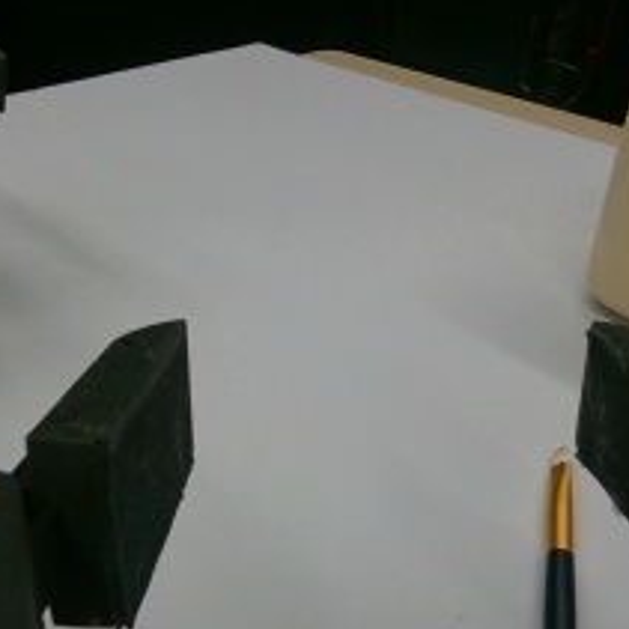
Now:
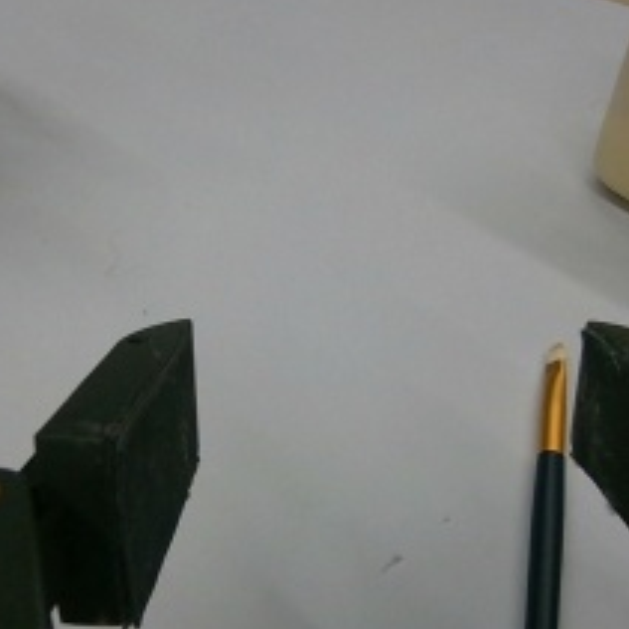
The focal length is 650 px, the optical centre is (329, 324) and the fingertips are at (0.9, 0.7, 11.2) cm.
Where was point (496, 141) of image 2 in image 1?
[495, 262]
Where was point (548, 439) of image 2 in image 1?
[557, 537]
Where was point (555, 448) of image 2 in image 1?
[564, 546]
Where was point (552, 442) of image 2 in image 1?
[561, 541]
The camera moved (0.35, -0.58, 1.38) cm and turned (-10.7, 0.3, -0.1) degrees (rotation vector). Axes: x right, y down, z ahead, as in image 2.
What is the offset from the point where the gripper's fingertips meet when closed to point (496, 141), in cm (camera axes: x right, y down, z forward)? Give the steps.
In image 1: (495, 262)
Lens distortion: small
With the camera's turn undone = (495, 262) rotated by (10.7, -0.3, 0.1) degrees = (498, 136)
Disparity in y = 136 - 141 = -5 px, too small to triangulate
Estimated depth ≈ 30.6 cm
Right of the camera = (x - centre x) * depth / focal length = (496 - 329) * 30.6 / 650 = 7.9 cm
Down from the camera = (y - centre y) * depth / focal length = (141 - 324) * 30.6 / 650 = -8.6 cm
Offset = (right, down, depth) - fingertips = (7.9, -8.6, 30.6) - (0.9, 0.7, 11.2) = (7.0, -9.3, 19.4) cm
If I closed now, would that point be between the fingertips? no
